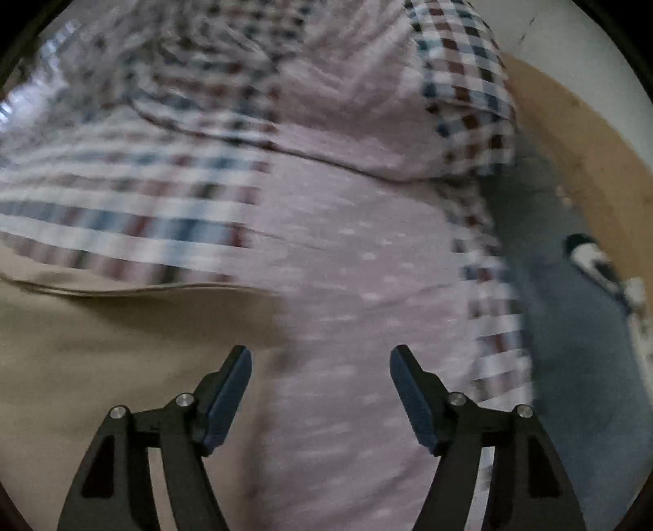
Estimate the distance between the camera and the spot at pixel (343, 396). [millimetres]
161 mm.
Which of these two is further from the camera: the spot at pixel (256, 479), the spot at pixel (389, 336)?
The spot at pixel (389, 336).
Is the spot at pixel (230, 173) farther from the camera than the spot at pixel (305, 345), or is it the other way around?
The spot at pixel (230, 173).
Compute the depth difference, the spot at pixel (338, 143) minus the spot at pixel (319, 254). [millimetres]
88 mm.
Estimate the real-world distance between the spot at pixel (256, 479) and the spot at pixel (338, 143). [millimetres]
360 mm.
how far apart the spot at pixel (343, 396) and the spot at pixel (305, 345)
[millimetres]
45 mm.
Please compute the straight-line distance between the spot at pixel (230, 173) and the spot at pixel (389, 336). [millimetres]
212 mm.
